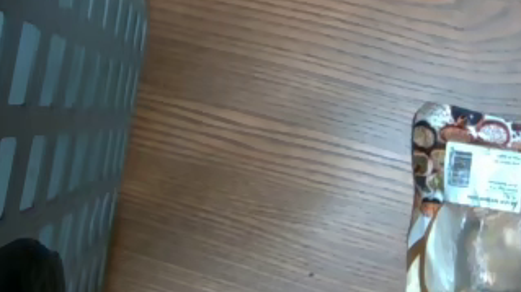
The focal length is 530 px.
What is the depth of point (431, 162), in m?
0.359
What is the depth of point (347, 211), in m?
0.372
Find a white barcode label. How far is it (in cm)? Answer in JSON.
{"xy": [482, 170], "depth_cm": 34.0}
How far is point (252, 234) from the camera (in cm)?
37.0
